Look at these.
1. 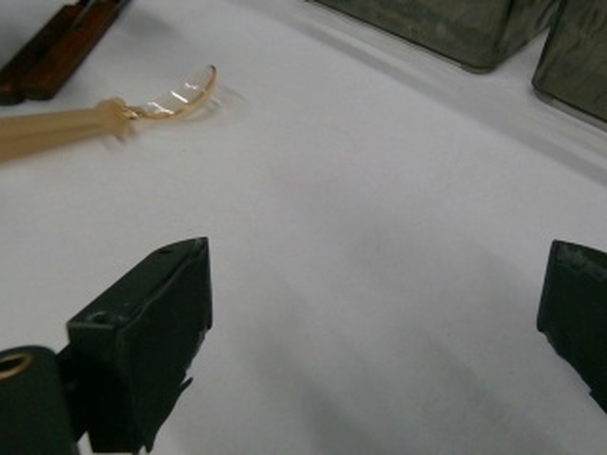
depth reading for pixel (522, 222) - 14.6 cm
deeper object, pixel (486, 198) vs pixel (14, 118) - pixel (14, 118)
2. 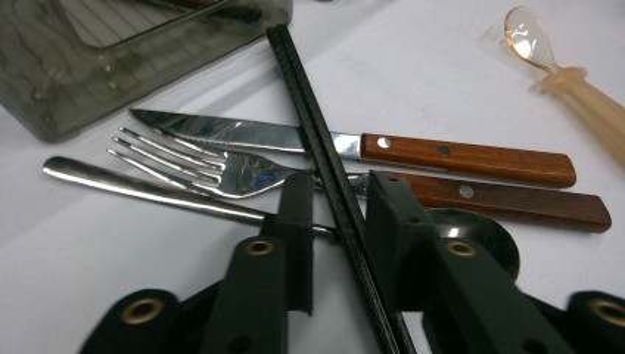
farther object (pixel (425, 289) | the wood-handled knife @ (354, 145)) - the wood-handled knife @ (354, 145)
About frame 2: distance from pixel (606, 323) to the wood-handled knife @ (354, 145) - 10.5 cm
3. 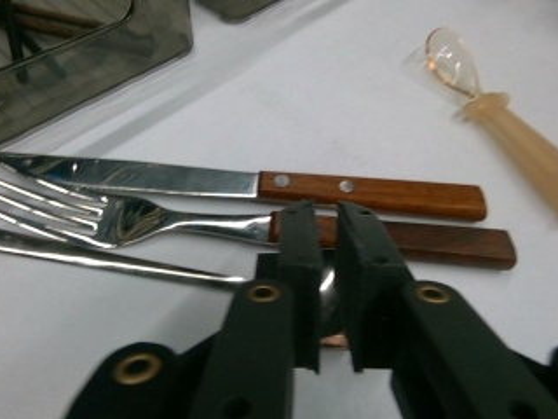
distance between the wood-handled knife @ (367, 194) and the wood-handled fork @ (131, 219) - 9.5 cm
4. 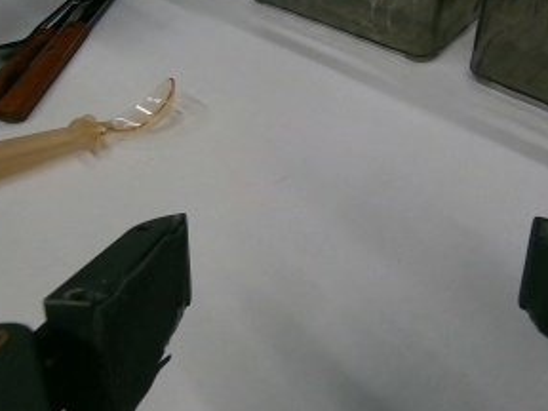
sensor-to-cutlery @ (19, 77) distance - 28.0 cm
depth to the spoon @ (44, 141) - 22.4 cm
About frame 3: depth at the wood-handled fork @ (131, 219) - 14.9 cm
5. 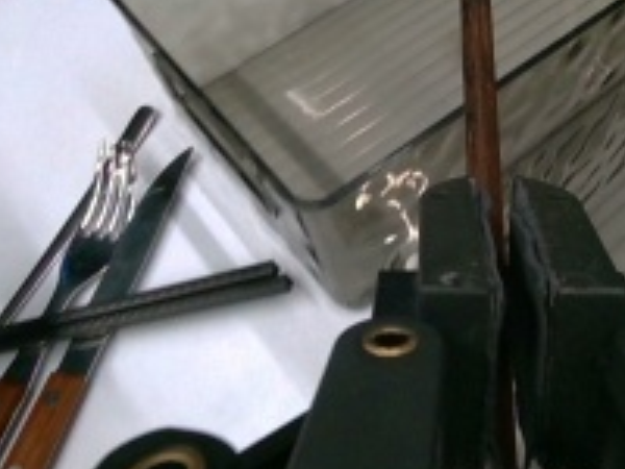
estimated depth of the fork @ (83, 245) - 30.7 cm
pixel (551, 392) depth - 7.1 cm
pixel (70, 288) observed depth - 29.5 cm
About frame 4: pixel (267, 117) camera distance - 21.4 cm
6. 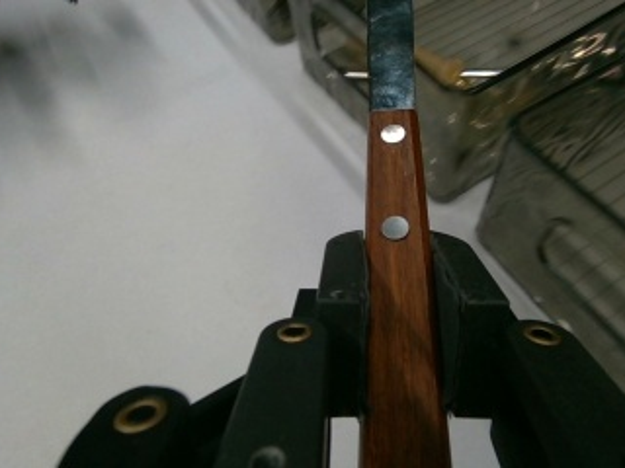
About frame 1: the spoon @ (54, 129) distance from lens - 20.0 cm
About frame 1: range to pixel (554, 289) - 8.5 cm
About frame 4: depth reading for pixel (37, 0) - 37.4 cm
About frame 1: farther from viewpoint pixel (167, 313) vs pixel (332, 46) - pixel (332, 46)
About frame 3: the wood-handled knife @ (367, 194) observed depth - 15.7 cm
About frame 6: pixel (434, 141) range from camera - 19.4 cm
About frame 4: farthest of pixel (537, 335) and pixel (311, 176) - pixel (311, 176)
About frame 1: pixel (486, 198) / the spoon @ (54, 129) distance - 19.5 cm
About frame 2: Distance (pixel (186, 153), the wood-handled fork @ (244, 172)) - 2.8 cm
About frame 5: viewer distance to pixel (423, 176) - 21.9 cm
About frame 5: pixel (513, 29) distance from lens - 32.2 cm
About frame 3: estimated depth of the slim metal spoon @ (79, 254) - 14.2 cm
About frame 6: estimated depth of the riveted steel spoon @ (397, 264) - 8.8 cm
